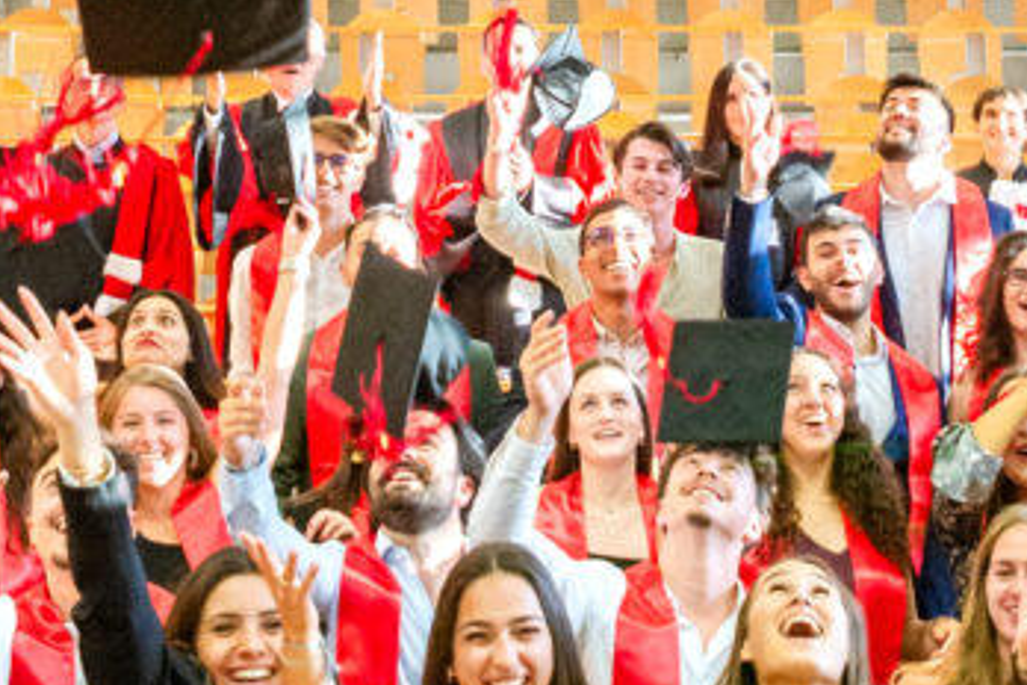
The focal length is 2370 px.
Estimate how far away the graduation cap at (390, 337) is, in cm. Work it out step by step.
Edges: (403, 263), (363, 446)
Actual span ~ 26.7 cm
Apparent span = sqrt((403 - 363)**2 + (446 - 263)**2) = 187 px
Distance = focal length * actual span / apparent span = 2370 * 26.7 / 187 = 338.4 cm
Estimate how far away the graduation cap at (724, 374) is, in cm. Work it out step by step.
Edges: (663, 382), (787, 382)
Actual span ~ 15.8 cm
Apparent span = 787 - 663 = 124 px
Distance = focal length * actual span / apparent span = 2370 * 15.8 / 124 = 302.0 cm
